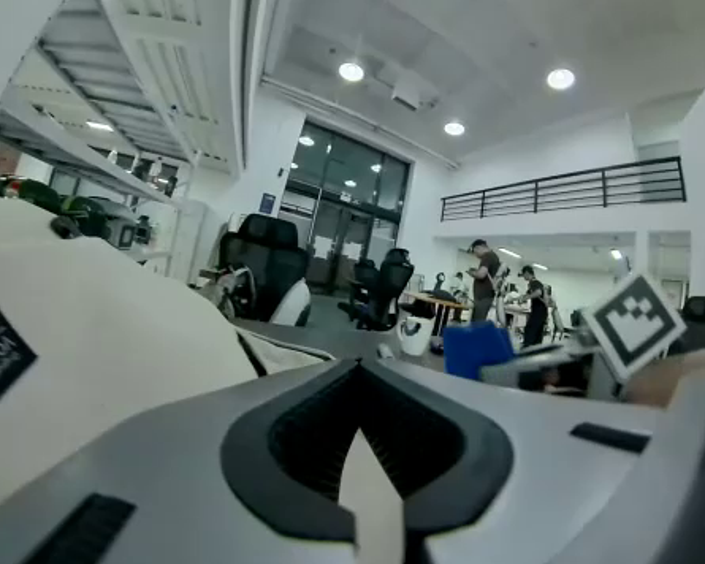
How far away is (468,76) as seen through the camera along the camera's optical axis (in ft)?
12.962

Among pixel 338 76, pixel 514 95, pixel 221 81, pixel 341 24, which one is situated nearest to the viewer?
pixel 221 81

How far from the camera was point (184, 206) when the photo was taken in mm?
1875

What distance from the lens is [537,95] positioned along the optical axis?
3649mm

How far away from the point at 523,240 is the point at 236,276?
6066 millimetres

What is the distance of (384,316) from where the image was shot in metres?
2.327

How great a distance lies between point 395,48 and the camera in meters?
3.704

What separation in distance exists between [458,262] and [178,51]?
8.191m

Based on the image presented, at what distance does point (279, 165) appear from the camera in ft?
16.694

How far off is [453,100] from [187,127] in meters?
6.132

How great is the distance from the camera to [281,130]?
4.936m

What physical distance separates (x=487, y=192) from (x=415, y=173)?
85.48 inches

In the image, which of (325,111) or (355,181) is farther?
(355,181)

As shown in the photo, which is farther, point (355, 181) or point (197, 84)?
point (355, 181)

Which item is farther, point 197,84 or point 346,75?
point 346,75

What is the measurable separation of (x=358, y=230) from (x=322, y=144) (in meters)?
2.573

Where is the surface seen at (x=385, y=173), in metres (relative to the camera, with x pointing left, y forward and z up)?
(-0.999, 6.569, 3.220)

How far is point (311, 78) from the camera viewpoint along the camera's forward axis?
4.676 meters

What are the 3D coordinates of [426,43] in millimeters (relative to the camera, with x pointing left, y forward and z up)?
(-1600, 3398, 4964)

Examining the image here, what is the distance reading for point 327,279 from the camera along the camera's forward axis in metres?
6.280

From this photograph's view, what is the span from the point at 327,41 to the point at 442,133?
13.799 ft

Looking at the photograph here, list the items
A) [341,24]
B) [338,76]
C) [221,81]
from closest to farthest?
[221,81] → [341,24] → [338,76]

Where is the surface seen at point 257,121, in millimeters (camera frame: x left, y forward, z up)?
(2319, 4677, 3775)
